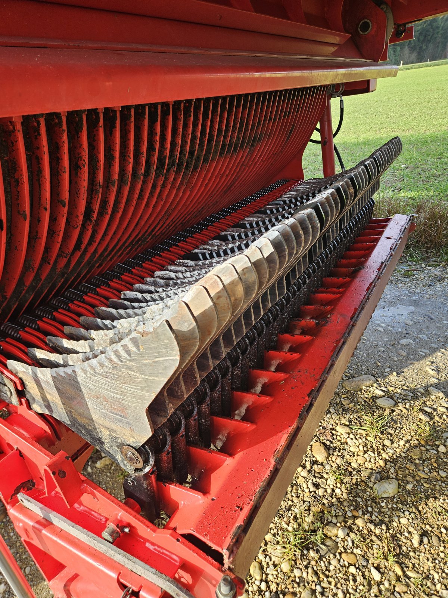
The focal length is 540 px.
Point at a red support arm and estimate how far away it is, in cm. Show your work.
Location: (327, 140)
Edges: (328, 96), (328, 176)
Apparent size = 176 − 96 = 80 px
Physical size ≈ 37.3 cm
Depth = focal length × physical size / apparent size = 540 × 37.3 / 80 = 251.8 cm
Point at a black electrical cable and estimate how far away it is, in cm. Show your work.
Location: (336, 134)
Edges: (340, 95), (342, 172)
Apparent size = √((342 − 340)² + (172 − 95)²) = 77 px
Physical size ≈ 36.7 cm
Depth = focal length × physical size / apparent size = 540 × 36.7 / 77 = 257.4 cm
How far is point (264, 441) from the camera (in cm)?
123.2
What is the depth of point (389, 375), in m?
2.015
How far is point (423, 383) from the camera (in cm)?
196.7
